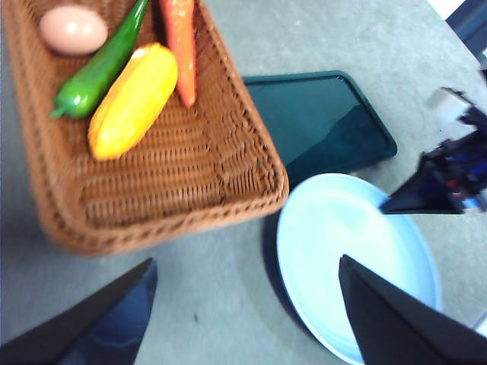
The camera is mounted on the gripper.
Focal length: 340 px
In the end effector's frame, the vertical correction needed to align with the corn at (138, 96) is 4 cm up.
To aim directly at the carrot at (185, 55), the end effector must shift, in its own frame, up.
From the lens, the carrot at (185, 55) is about 36 cm away.
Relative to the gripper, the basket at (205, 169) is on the left.
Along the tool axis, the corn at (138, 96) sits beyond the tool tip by 21 cm.
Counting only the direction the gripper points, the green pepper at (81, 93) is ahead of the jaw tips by 20 cm.
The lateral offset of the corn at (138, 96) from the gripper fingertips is 10 cm to the left.
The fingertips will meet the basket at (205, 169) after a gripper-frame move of 5 cm to the left, 4 cm down and 23 cm forward.
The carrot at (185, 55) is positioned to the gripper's left.
